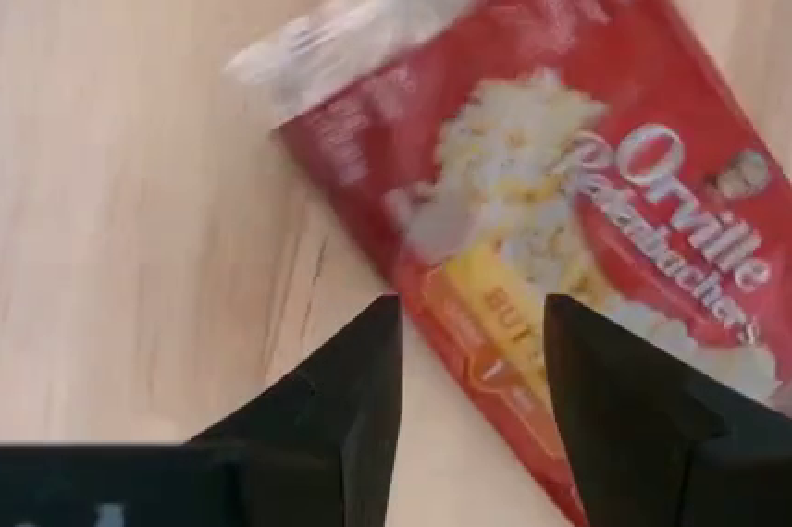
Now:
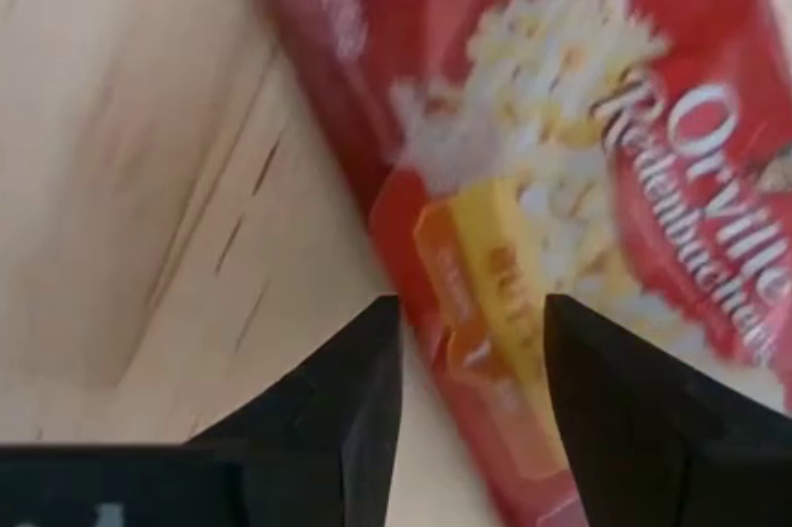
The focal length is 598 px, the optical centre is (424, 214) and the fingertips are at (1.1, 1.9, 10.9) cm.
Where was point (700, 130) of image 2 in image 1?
[649, 162]
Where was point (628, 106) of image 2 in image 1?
[578, 160]
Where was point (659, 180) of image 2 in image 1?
[621, 210]
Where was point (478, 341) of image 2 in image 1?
[492, 360]
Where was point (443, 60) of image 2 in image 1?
[419, 167]
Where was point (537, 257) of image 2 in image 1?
[526, 291]
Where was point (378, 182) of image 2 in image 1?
[392, 262]
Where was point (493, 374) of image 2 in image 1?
[509, 382]
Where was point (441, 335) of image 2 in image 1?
[462, 360]
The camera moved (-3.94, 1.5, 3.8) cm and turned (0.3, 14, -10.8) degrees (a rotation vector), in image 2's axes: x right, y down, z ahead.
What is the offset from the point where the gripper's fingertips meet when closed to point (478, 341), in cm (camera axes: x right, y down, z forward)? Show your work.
Same point in image 1: (492, 360)
Lens distortion: small
With the camera's turn undone = (492, 360) rotated by (-0.3, -14, 10.8) degrees = (317, 361)
Disparity in x = 317 - 478 = -161 px
Pixels from centre = 317 - 424 = -107 px
Depth = (focal length * move right - pixels from centre * move ahead) / disparity = (598 * (-3.94) - (-107) * 3.8) / (-161) = (-2356.12 - (-406.6)) / (-161) = -1949.52 / (-161) = 12.1 cm
Right of the camera = (x - centre x) * depth / focal length = (478 - 424) * 12.1 / 598 = 1.1 cm
Down from the camera = (y - centre y) * depth / focal length = (341 - 214) * 12.1 / 598 = 2.6 cm
From the fingertips = (right, down, depth) - fingertips = (1.1, 2.6, 12.1) - (1.1, 1.9, 10.9) = (0.0, 0.7, 1.2) cm
Between the fingers? maybe
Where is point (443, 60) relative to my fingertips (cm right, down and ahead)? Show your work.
Same point in image 1: (419, 167)
Lens distortion: small
With the camera's turn undone = (419, 167) rotated by (-0.3, -14, 10.8) degrees = (280, 155)
Disparity in x = 280 - 443 = -163 px
Pixels from centre = 280 - 424 = -144 px
Depth = (focal length * move right - pixels from centre * move ahead) / disparity = (598 * (-3.94) - (-144) * 3.8) / (-163) = (-2356.12 - (-547.2)) / (-163) = -1808.92 / (-163) = 11.1 cm
Right of the camera = (x - centre x) * depth / focal length = (443 - 424) * 11.1 / 598 = 0.4 cm
Down from the camera = (y - centre y) * depth / focal length = (60 - 214) * 11.1 / 598 = -2.9 cm
From the fingertips = (right, down, depth) - fingertips = (0.4, -2.9, 11.1) - (1.1, 1.9, 10.9) = (-0.7, -4.8, 0.2) cm
Between the fingers? no
